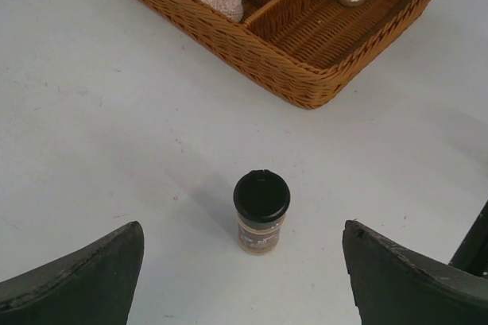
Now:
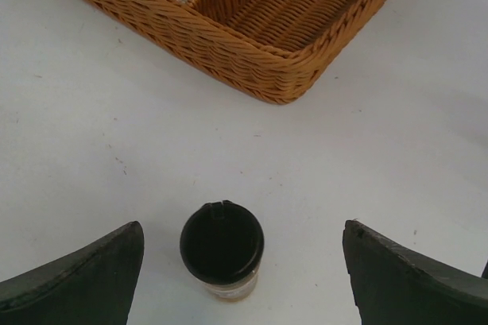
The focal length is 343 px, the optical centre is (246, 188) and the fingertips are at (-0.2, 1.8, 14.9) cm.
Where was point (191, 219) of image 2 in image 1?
[242, 178]
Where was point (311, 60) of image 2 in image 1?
[336, 77]
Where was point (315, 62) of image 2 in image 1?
[338, 78]
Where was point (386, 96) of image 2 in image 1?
[395, 110]
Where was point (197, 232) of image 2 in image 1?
[246, 187]
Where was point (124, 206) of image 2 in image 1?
[178, 176]
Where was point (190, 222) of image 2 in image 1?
[241, 180]
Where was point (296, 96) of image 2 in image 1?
[322, 103]
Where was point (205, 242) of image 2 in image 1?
[250, 194]
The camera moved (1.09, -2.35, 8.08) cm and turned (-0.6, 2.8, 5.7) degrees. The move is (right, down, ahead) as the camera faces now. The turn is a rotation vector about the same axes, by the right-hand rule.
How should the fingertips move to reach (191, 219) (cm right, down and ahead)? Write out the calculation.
Match in image 1: (242, 178)
Lens distortion: small
Without the rotation = (242, 178) rotated by (0.6, -2.8, -5.7) degrees = (224, 176)
Parallax in y = 176 − 219 = -43 px
Pixels from centre = 176 − 188 = -12 px
Depth = (focal length × move down − pixels from centre × move ahead) ÷ parallax = (343 × (-2.35) − (-12) × 8.08) ÷ (-43) = (-806.05 − (-96.96)) ÷ (-43) = -709.09 ÷ (-43) = 16.5 cm
Right of the camera = (x − centre x) × depth ÷ focal length = (191 − 246) × 16.5 ÷ 343 = -2.6 cm
Down from the camera = (y − centre y) × depth ÷ focal length = (219 − 188) × 16.5 ÷ 343 = 1.5 cm
Offset = (right, down, depth) − fingertips = (-2.6, 1.5, 16.5) − (-0.2, 1.8, 14.9) = (-2.4, -0.3, 1.6) cm
If I closed now, would that point be between the fingertips? maybe
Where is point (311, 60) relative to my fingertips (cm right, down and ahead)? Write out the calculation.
Match in image 1: (336, 77)
Lens distortion: small
Without the rotation = (336, 77) rotated by (0.6, -2.8, -5.7) degrees = (307, 67)
Parallax in y = 67 − 60 = 7 px, too small to triangulate
Estimated depth ≈ 26.3 cm
Right of the camera = (x − centre x) × depth ÷ focal length = (311 − 246) × 26.3 ÷ 343 = 5.0 cm
Down from the camera = (y − centre y) × depth ÷ focal length = (60 − 188) × 26.3 ÷ 343 = -9.8 cm
Offset = (right, down, depth) − fingertips = (5.0, -9.8, 26.3) − (-0.2, 1.8, 14.9) = (5.2, -11.6, 11.4) cm
If I closed now, would that point be between the fingertips? no
